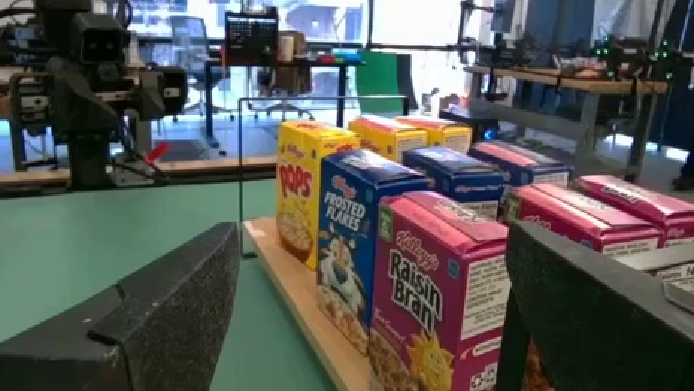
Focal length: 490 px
Point (667, 364) — depth?
Options: 6.4 centimetres | 3.7 centimetres
-> 6.4 centimetres
Point (121, 75) and point (424, 217): which one is nearer to the camera?
Options: point (121, 75) | point (424, 217)
-> point (424, 217)
does point (163, 20) sit further than 200 centimetres away from the lens
Options: Yes | No
-> Yes
